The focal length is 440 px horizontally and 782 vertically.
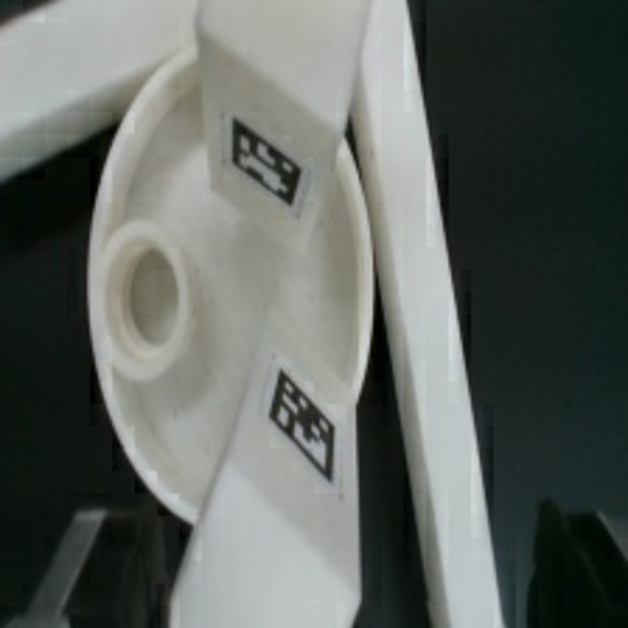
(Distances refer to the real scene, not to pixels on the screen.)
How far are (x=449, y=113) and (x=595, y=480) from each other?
0.119 m

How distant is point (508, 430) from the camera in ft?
0.666

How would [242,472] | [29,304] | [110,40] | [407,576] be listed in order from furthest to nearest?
1. [407,576]
2. [29,304]
3. [110,40]
4. [242,472]

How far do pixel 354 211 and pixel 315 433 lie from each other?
0.059m

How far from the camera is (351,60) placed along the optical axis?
0.099 m

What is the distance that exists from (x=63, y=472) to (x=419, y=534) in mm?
151

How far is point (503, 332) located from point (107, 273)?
165 millimetres

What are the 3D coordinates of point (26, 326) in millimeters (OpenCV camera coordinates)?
(-117, 4, 179)

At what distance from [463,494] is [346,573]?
87mm

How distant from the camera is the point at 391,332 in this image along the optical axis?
186 mm

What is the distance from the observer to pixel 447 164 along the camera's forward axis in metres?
0.197

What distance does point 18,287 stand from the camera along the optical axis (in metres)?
0.178

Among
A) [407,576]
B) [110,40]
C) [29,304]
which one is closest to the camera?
[110,40]

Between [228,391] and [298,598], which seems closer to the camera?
[298,598]

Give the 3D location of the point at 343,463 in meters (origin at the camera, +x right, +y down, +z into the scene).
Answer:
(0.007, 0.025, 0.127)

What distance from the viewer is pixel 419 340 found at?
0.167m

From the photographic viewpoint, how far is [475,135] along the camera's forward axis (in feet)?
0.650

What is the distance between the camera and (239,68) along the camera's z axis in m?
0.101

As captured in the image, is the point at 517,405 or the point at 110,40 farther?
the point at 517,405

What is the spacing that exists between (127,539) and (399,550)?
148mm

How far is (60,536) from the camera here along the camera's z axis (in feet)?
0.597

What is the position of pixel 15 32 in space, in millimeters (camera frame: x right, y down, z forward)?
(-102, -52, 148)

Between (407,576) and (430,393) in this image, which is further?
(407,576)
